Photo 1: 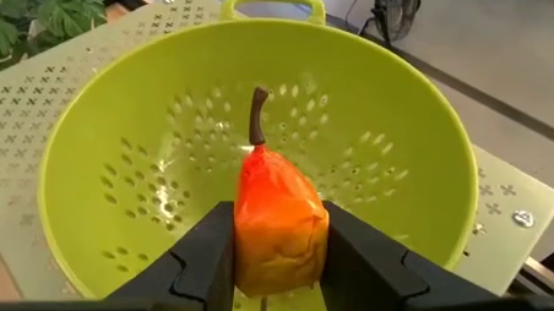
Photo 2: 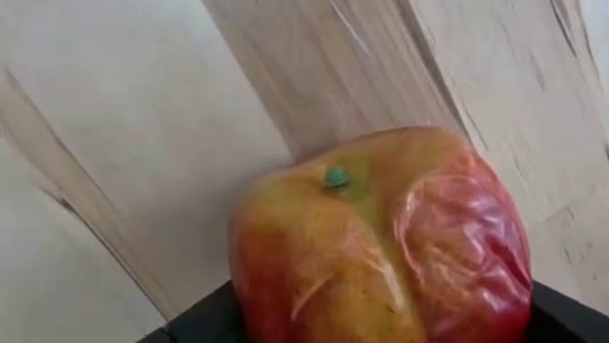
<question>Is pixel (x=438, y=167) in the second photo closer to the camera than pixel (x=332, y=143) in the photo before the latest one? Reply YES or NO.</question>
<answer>YES</answer>
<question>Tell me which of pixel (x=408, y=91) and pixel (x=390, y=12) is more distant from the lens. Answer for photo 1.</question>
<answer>pixel (x=390, y=12)</answer>
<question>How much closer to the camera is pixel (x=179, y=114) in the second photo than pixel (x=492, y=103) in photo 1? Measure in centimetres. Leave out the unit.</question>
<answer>154</answer>
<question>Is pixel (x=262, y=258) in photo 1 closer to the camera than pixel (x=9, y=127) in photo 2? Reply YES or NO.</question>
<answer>YES</answer>
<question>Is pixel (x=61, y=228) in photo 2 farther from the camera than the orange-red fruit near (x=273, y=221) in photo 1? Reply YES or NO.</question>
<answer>YES</answer>
